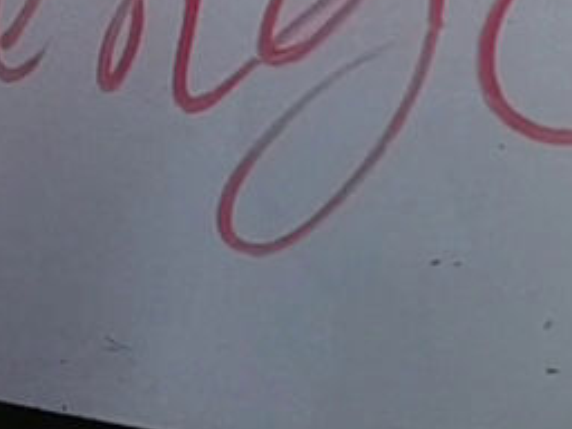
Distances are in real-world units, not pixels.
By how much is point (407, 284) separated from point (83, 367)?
0.176 feet

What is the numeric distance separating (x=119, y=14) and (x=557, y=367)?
7.7 centimetres

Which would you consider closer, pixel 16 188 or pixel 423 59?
pixel 423 59

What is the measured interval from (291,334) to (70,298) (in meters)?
0.036

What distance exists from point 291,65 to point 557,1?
1.35 inches

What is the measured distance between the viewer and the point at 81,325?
0.391 ft

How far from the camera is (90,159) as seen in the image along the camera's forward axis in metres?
0.114

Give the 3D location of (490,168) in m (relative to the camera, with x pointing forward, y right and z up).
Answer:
(0.096, 0.025, 0.006)

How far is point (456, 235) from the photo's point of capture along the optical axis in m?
0.098

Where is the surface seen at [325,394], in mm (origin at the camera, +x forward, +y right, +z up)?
(108, 5, -25)

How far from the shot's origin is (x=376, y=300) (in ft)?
0.338

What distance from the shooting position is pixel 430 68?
0.096 meters

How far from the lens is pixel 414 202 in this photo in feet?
0.326

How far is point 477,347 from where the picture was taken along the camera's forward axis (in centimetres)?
10.0

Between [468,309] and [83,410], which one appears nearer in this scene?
[468,309]

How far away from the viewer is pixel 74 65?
112 millimetres

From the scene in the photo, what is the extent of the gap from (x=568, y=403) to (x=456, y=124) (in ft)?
0.129

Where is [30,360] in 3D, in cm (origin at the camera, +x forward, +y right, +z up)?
(12.4, -4.2, -2.2)

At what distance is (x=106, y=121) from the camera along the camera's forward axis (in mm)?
112

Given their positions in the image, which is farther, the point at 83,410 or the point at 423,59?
the point at 83,410
